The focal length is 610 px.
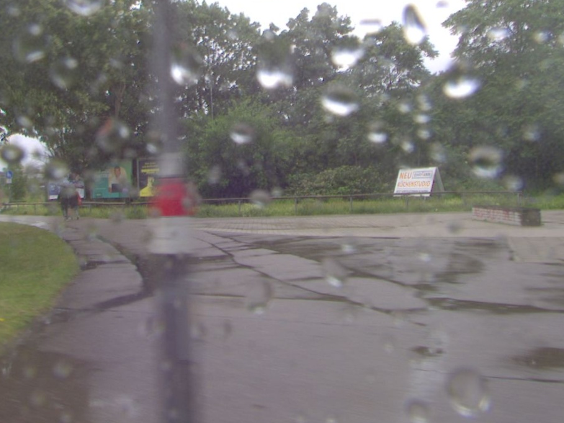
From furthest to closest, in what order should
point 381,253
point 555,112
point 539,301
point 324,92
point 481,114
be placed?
point 324,92 → point 481,114 → point 555,112 → point 381,253 → point 539,301

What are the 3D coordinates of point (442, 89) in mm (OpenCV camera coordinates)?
(11450, -8524, 45372)

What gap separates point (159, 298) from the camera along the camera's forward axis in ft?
25.7

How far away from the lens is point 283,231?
61.4ft

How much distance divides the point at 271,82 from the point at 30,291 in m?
40.9

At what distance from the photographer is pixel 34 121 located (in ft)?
64.4

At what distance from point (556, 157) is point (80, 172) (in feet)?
106

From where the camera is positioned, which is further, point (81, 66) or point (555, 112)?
point (555, 112)

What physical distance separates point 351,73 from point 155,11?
4378 centimetres

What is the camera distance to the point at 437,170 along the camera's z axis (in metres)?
32.4

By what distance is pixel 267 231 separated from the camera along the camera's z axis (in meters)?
18.7

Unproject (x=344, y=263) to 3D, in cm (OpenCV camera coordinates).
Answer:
(106, 86, 1076)

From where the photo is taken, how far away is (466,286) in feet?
26.8

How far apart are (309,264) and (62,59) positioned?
567cm

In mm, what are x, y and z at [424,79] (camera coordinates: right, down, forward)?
(9345, -8414, 41416)

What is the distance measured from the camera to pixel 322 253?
39.2ft

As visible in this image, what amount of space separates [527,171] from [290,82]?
19.2 m

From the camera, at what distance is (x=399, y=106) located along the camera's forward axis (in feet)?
126

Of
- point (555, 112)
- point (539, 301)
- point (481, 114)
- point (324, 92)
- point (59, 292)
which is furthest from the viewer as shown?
point (324, 92)

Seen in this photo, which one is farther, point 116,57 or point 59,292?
point 116,57

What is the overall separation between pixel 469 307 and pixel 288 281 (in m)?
2.80

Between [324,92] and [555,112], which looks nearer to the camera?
[555,112]

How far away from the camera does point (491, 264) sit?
996cm
